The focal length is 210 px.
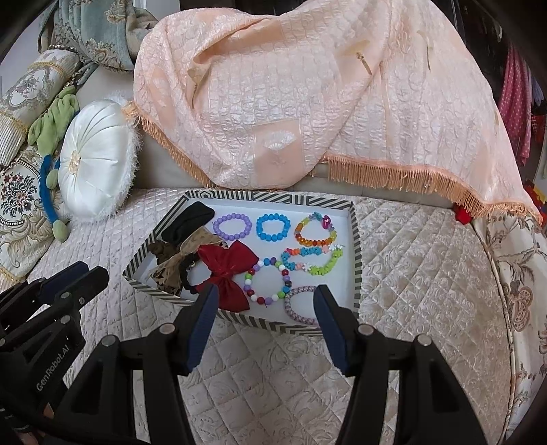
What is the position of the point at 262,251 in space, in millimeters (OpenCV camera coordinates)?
(-3, 27, 321)

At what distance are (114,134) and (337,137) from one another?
515 mm

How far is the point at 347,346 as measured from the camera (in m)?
0.068

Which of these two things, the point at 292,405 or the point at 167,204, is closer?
the point at 292,405

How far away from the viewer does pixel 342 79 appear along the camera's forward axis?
0.924 feet

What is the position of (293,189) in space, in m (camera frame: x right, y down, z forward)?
(0.063, -0.097, 0.441)

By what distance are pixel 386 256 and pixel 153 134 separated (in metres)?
0.590

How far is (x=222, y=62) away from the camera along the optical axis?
1.192 feet

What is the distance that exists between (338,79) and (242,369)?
46.7 centimetres

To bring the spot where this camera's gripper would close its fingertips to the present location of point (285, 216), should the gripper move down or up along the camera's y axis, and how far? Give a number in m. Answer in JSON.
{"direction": "up", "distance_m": 0.067}

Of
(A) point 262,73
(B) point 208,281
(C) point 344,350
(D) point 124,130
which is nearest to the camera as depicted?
(C) point 344,350

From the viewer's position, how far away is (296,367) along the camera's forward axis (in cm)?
19.5

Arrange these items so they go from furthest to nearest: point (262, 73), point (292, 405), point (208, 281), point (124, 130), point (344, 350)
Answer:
point (124, 130) > point (262, 73) > point (208, 281) > point (292, 405) > point (344, 350)

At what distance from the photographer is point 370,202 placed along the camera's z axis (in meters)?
0.390

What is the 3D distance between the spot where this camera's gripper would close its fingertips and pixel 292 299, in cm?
13.9

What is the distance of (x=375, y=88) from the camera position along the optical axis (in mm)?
267

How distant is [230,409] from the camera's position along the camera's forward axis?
0.160 m

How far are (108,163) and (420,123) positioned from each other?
2.229ft

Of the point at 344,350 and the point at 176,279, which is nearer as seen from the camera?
the point at 344,350

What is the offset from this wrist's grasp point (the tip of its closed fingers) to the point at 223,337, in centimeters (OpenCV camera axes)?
(-5.1, 8.9, 10.1)

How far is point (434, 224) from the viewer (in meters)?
0.324

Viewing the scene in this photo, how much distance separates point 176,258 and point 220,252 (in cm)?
6.7

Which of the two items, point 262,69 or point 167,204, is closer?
point 262,69

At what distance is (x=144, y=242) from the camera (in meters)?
0.312

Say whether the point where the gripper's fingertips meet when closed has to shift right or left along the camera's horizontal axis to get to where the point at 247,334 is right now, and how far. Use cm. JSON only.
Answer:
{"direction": "left", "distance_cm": 2.2}

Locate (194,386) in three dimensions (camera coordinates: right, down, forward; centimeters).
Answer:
(-7.9, 17.2, 18.1)

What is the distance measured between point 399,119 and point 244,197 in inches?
13.10
